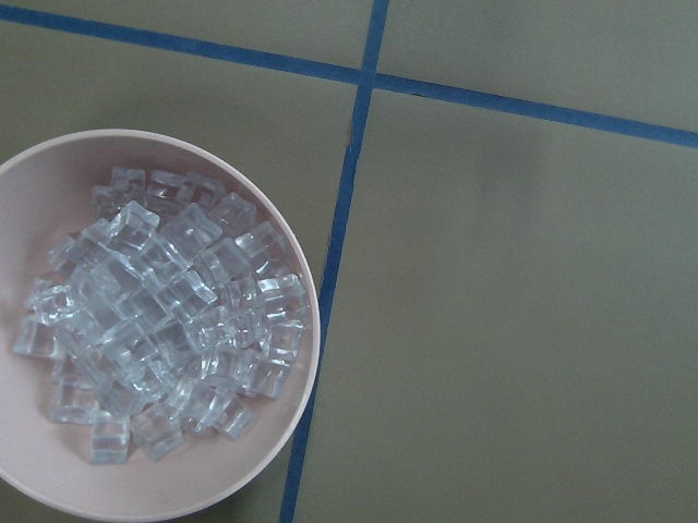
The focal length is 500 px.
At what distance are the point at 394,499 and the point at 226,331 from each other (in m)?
0.176

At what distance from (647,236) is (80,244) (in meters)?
0.364

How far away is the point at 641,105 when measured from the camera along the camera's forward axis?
1.110ft

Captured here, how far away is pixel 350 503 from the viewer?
1.174 feet

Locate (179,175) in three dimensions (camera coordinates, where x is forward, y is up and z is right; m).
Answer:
(0.295, 0.049, -0.100)

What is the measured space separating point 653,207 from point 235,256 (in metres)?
0.280

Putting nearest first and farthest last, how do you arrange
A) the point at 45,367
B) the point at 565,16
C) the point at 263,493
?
the point at 45,367 < the point at 565,16 < the point at 263,493

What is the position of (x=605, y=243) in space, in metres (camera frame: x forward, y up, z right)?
(0.345, 0.011, 0.175)

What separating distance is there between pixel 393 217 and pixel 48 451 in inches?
9.89

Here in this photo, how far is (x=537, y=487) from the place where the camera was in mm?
356

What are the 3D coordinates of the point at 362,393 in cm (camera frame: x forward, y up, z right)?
(35.2, -9.4, 0.9)

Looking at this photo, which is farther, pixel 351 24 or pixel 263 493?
pixel 263 493

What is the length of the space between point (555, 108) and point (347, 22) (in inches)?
5.94

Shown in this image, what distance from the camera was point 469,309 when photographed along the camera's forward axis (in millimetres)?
348

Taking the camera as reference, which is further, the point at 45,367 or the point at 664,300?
the point at 664,300

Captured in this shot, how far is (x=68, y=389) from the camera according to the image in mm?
304

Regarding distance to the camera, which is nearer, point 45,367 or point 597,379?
point 45,367

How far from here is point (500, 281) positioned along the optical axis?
34.7 centimetres

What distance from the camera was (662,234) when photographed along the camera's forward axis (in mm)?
345

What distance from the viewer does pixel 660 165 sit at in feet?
1.120

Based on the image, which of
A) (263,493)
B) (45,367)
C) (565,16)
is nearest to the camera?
(45,367)

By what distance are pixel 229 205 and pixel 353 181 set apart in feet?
0.300

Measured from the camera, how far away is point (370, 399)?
1.156 ft
